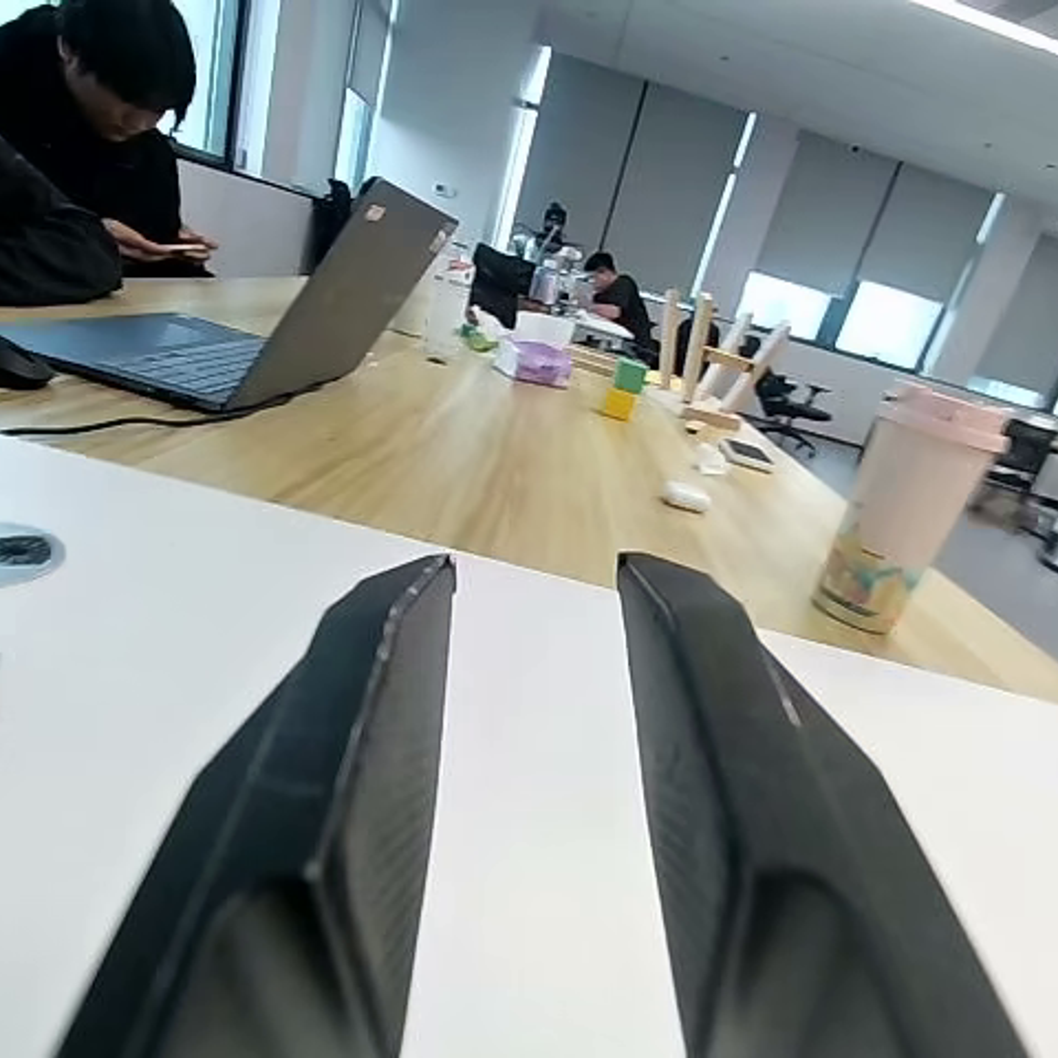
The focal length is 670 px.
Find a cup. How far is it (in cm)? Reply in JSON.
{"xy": [937, 441], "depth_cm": 43.8}
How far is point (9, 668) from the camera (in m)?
0.242
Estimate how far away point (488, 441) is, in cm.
77.0
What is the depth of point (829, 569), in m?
0.523
